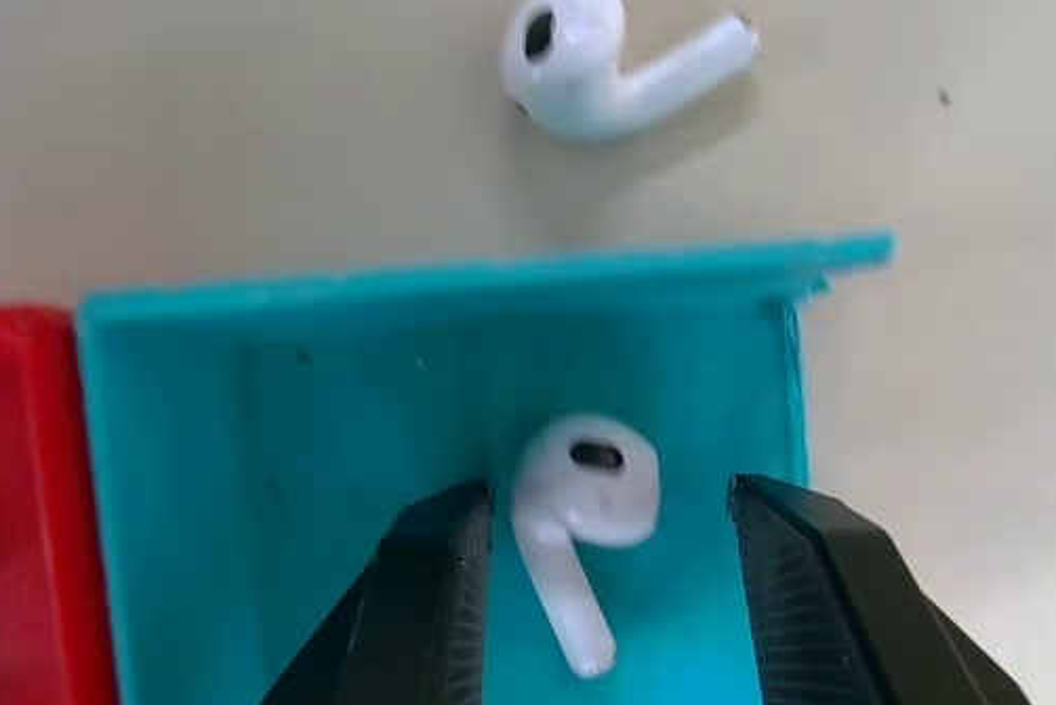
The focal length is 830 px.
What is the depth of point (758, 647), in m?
0.09
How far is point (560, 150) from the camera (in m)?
0.11
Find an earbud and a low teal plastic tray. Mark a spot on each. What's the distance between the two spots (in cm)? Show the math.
Earbud: at (585, 489), depth: about 9.8 cm
Low teal plastic tray: at (268, 421), depth: about 10.3 cm
Offset across the image: about 4.0 cm
Depth offset = 10.3 - 9.8 = 0.5 cm
Straight-line distance = sqrt(offset across the image^2 + depth offset^2) = sqrt(4.0^2 + 0.5^2) = 4.0 cm
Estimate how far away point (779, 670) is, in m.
0.08
